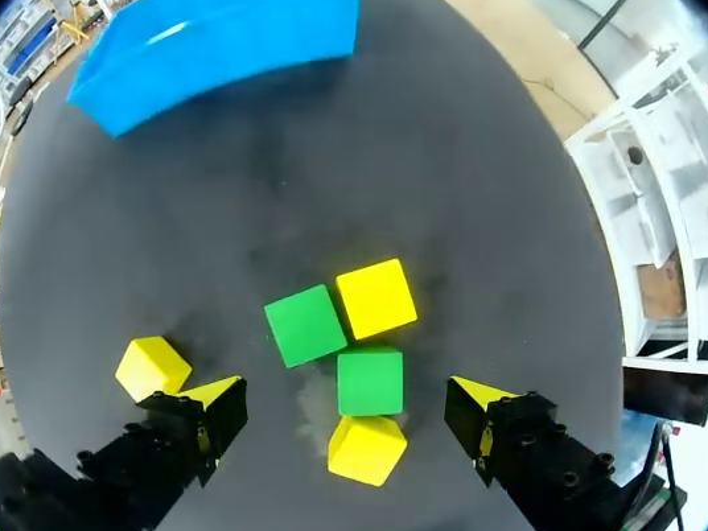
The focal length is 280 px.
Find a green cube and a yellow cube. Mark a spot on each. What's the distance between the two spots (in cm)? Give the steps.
Green cube: pixel (308, 332), depth ~ 11.7 cm
Yellow cube: pixel (375, 292), depth ~ 11.9 cm
Gap in the image plane ~ 3.3 cm
Depth gap = 11.9 - 11.7 = 0.2 cm
Straight-line distance = sqrt(gap in the image plane**2 + depth gap**2) = sqrt(3.3**2 + 0.2**2) = 3.3 cm
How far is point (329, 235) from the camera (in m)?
0.149
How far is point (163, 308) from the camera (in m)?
0.140
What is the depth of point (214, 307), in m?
0.142
